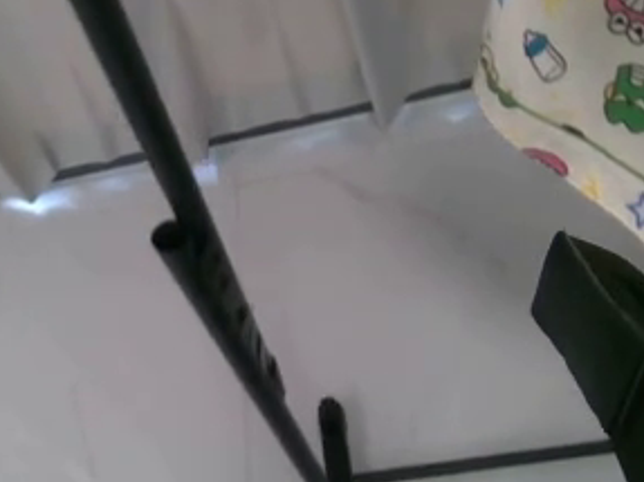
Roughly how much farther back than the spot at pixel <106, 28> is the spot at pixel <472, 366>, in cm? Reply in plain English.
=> Close to 83.2 centimetres.
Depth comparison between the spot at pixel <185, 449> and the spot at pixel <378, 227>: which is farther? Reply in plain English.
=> Farther: the spot at pixel <378, 227>
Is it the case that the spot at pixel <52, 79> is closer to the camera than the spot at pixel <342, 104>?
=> yes
